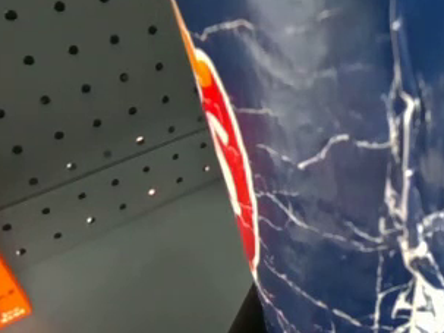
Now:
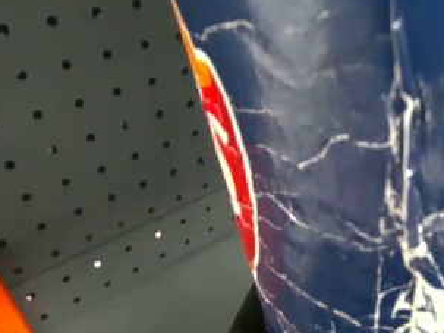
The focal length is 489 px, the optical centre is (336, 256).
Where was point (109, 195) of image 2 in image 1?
[94, 120]
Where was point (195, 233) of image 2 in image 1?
[189, 172]
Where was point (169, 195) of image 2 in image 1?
[160, 126]
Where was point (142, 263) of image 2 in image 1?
[130, 200]
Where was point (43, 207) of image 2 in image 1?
[18, 127]
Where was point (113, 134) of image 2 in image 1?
[99, 49]
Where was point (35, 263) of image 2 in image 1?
[11, 190]
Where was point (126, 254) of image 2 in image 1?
[113, 188]
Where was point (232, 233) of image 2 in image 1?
hidden
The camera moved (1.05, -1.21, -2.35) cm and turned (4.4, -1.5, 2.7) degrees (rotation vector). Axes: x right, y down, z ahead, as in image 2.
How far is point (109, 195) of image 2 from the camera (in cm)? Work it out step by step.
In image 1: (94, 120)
Lens distortion: small
With the camera's turn undone = (94, 120) rotated by (-4.4, 1.5, -2.7) degrees = (109, 172)
Parallax in y = 172 − 195 = -23 px
Pixels from centre = 172 − 256 = -84 px
Depth = (focal length × move down − pixels from centre × move ahead) / parallax = (489 × (-1.21) − (-84) × (-2.35)) / (-23) = (-591.69 − 197.4) / (-23) = -789.09 / (-23) = 34.3 cm
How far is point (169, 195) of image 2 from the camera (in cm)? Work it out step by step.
In image 1: (160, 126)
Lens distortion: small
With the camera's turn undone = (160, 126) rotated by (-4.4, 1.5, -2.7) degrees = (172, 174)
Parallax in y = 174 − 195 = -21 px
Pixels from centre = 174 − 256 = -82 px
Depth = (focal length × move down − pixels from centre × move ahead) / parallax = (489 × (-1.21) − (-82) × (-2.35)) / (-21) = (-591.69 − 192.7) / (-21) = -784.39 / (-21) = 37.4 cm
